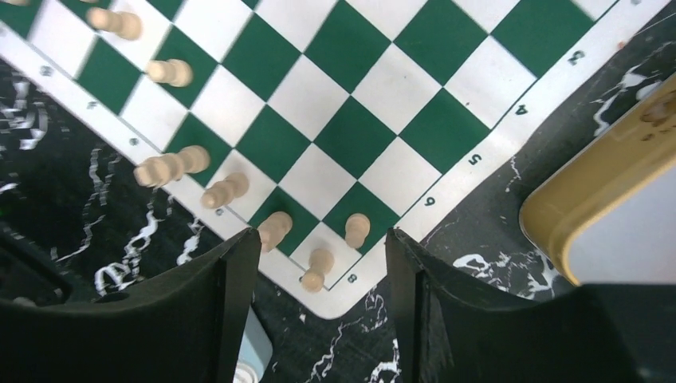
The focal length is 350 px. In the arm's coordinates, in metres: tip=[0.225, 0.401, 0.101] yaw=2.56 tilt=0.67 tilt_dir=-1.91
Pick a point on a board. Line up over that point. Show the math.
Board: at (367, 101)
Where the gripper would land: (346, 196)
Offset right in the image ≈ 0.012 m
Offset up in the image ≈ 0.058 m
Image right, in the arm's axes = (cos(yaw), sin(yaw)) = (cos(2.56), sin(2.56)) = (-0.836, 0.549)
Image up, in the arm's axes = (-sin(yaw), cos(yaw)) = (-0.549, -0.836)
Move = offset right * image right + offset up * image up = 0.012 * (-0.836, 0.549) + 0.058 * (-0.549, -0.836) = (-0.042, -0.042) m
New position = tip + move = (0.225, 0.401) + (-0.042, -0.042) = (0.183, 0.359) m
Distance to move = sqrt((-0.042)^2 + (-0.042)^2) = 0.059 m
Lined up to begin with (within 0.02 m)? 0.059 >= 0.02, so no
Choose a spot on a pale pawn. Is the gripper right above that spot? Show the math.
Pale pawn: at (229, 189)
Where the gripper would land: (346, 196)
Offset right in the image ≈ -0.068 m
Offset up in the image ≈ 0.008 m
Image right, in the arm's axes = (cos(yaw), sin(yaw)) = (cos(2.56), sin(2.56)) = (-0.836, 0.549)
Image up, in the arm's axes = (-sin(yaw), cos(yaw)) = (-0.549, -0.836)
Move = offset right * image right + offset up * image up = -0.068 * (-0.836, 0.549) + 0.008 * (-0.549, -0.836) = (0.052, -0.044) m
New position = tip + move = (0.225, 0.401) + (0.052, -0.044) = (0.277, 0.357) m
Distance to move = sqrt(0.052^2 + (-0.044)^2) = 0.068 m
Lined up (within 0.02 m)? 0.068 >= 0.02, so no
